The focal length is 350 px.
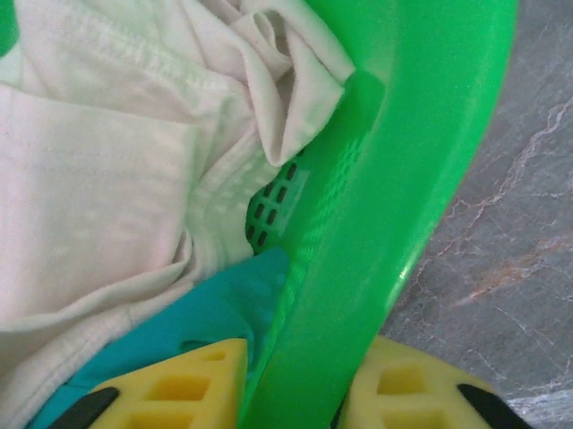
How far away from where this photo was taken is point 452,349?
15.8 cm

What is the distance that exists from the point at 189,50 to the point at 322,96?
1.85 inches

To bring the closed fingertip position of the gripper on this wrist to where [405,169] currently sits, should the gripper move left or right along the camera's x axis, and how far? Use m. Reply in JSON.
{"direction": "right", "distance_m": 0.022}

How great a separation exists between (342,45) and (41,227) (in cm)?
11.0

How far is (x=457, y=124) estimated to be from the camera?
61 millimetres

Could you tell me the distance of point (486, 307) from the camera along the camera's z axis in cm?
15.3

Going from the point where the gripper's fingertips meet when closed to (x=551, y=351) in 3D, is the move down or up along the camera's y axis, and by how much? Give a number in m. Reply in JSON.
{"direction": "down", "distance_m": 0.023}

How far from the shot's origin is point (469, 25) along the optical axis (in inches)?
2.37

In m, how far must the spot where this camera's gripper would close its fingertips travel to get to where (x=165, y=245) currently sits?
0.06

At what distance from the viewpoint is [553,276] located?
0.475ft

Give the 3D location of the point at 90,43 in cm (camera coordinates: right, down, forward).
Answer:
(-5.7, -5.1, 10.4)

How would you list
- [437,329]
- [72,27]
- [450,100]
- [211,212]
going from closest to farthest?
[450,100], [72,27], [211,212], [437,329]

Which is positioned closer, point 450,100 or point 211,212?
point 450,100

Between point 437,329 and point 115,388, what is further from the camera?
point 437,329

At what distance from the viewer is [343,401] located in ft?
0.22

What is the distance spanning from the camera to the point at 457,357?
158 mm

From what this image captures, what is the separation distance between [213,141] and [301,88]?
0.04 meters

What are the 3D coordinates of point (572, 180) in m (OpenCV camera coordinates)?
(0.116, -0.014, 0.140)

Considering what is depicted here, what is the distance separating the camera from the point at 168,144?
0.374 feet

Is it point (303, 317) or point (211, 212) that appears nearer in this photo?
point (303, 317)

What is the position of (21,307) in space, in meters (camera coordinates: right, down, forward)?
(-0.078, 0.027, 0.104)

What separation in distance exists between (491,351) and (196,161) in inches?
5.84

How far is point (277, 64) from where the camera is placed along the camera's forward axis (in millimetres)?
122

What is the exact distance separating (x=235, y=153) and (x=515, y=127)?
0.377 ft

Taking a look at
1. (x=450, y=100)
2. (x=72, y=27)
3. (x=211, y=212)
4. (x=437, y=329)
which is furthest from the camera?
(x=437, y=329)

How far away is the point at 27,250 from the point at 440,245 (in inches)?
6.08

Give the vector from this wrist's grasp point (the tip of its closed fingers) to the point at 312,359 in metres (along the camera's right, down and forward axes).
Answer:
(0.005, -0.006, -0.024)
